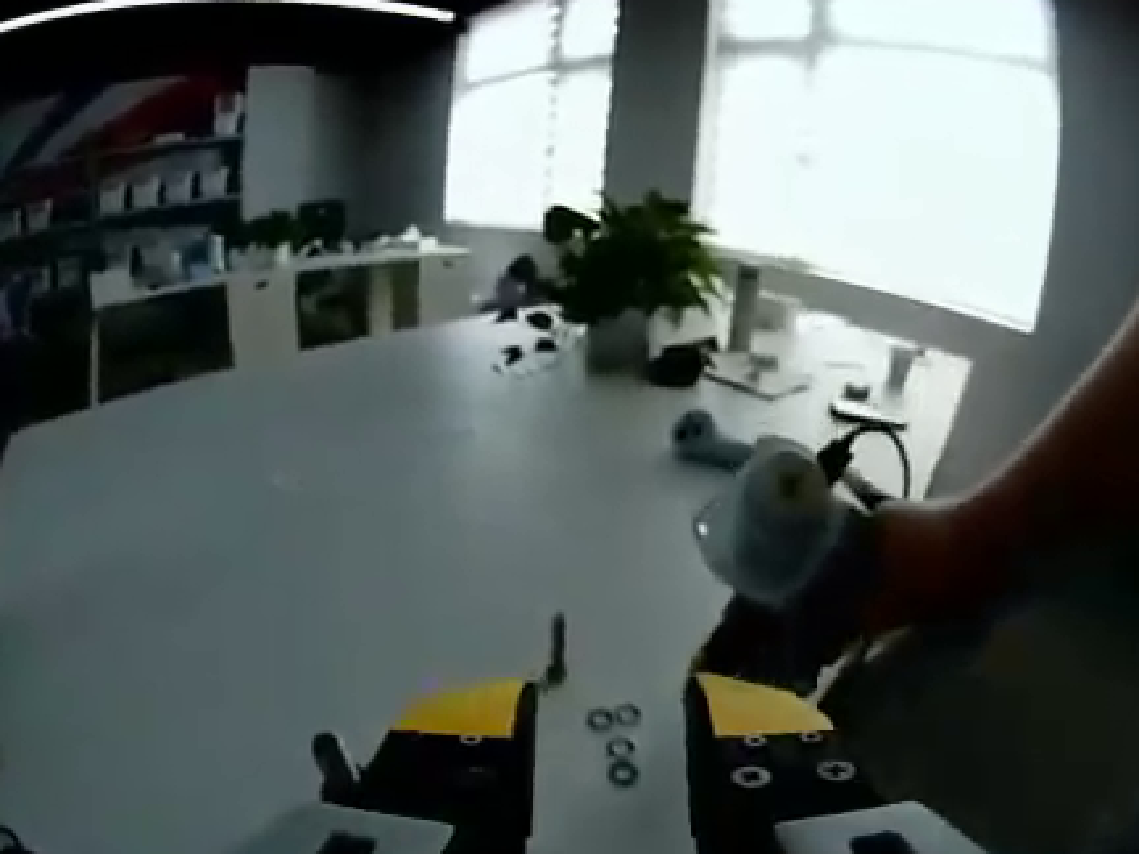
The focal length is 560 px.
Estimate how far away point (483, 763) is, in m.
0.079
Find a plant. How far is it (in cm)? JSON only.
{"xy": [644, 259], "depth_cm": 100.7}
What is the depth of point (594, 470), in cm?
70.4
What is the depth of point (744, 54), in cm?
230.8
